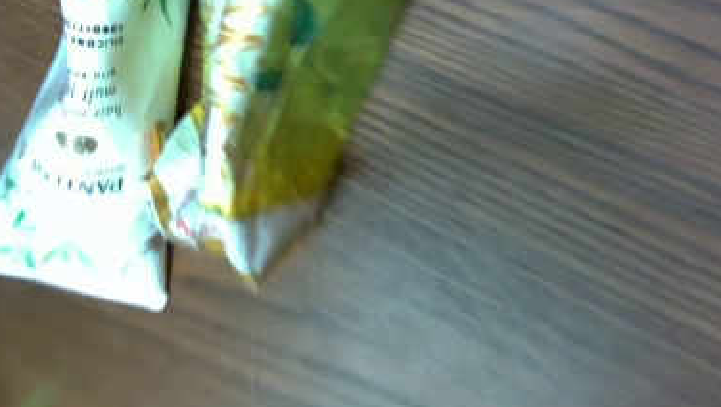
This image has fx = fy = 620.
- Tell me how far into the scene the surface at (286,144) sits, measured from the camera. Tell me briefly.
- 16.3 cm from the camera.
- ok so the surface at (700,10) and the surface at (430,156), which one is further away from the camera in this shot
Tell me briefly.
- The surface at (430,156) is further away.
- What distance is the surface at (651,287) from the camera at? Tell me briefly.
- Around 17.6 cm.
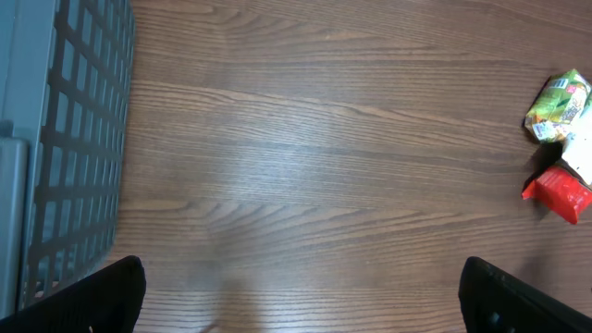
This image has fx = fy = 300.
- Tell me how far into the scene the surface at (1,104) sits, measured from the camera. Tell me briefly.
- 14.9 cm from the camera.
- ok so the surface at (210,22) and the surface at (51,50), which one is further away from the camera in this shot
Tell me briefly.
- The surface at (210,22) is further away.
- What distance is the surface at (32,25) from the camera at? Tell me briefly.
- Around 16.5 cm.
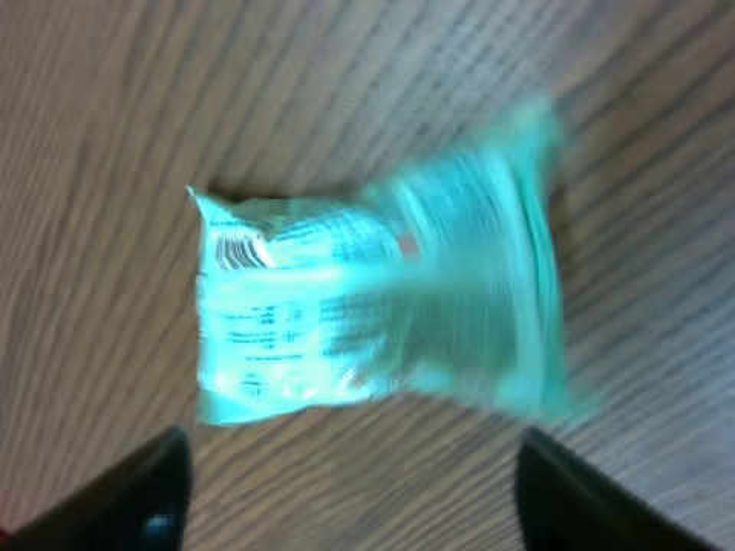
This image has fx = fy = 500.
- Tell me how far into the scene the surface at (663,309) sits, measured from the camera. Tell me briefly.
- 14.9 cm from the camera.
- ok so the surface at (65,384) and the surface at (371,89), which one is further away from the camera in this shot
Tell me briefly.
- The surface at (65,384) is further away.
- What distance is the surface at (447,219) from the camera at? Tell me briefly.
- Around 15.4 cm.
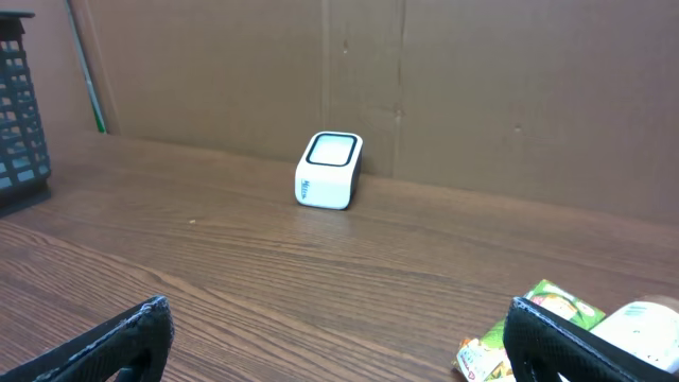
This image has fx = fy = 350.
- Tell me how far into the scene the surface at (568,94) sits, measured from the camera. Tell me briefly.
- 49.3 cm from the camera.
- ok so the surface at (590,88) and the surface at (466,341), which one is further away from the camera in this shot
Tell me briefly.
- The surface at (590,88) is further away.
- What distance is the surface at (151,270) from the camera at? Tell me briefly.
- Around 40.5 cm.
